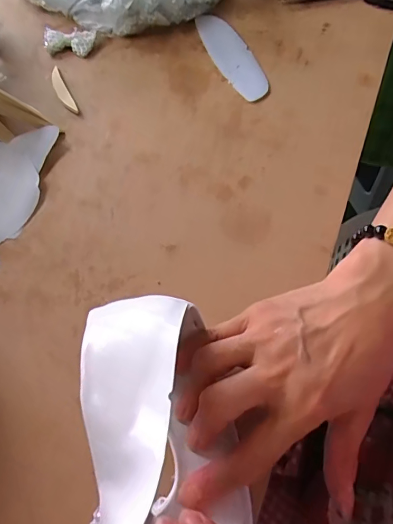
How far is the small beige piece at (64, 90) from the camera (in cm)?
41.6
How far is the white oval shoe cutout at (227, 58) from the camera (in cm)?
43.7
